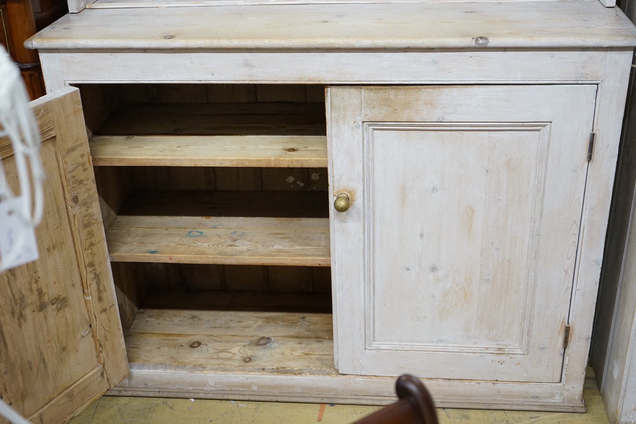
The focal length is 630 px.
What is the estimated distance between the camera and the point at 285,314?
2145 millimetres

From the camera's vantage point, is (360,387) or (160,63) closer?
(160,63)

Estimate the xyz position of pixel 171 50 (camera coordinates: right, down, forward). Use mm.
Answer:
(-341, -375, 1452)

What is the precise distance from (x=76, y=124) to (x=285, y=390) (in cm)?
98

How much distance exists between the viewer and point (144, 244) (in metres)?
1.82

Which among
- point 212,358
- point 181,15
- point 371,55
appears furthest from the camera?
point 212,358

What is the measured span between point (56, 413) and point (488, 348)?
3.72 feet

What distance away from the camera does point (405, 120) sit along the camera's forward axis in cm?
147

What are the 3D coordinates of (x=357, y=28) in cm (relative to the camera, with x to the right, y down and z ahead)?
(9, -43, 147)

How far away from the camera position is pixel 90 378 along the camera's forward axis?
1.64 m

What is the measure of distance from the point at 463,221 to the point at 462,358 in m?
0.43

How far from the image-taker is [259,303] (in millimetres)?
2221

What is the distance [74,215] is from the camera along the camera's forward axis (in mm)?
1491

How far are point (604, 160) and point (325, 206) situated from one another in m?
0.85

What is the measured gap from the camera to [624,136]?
1730 mm

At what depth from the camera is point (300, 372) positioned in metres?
1.86

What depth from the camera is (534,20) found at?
1.48 metres

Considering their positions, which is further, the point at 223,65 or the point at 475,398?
the point at 475,398

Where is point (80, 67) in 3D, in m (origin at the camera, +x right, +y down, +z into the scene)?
(-0.57, -0.35, 1.50)

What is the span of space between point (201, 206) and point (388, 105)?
0.84 m

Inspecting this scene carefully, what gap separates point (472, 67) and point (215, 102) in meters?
0.93

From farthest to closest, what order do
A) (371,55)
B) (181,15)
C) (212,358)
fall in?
(212,358)
(181,15)
(371,55)

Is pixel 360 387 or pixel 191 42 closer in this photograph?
pixel 191 42
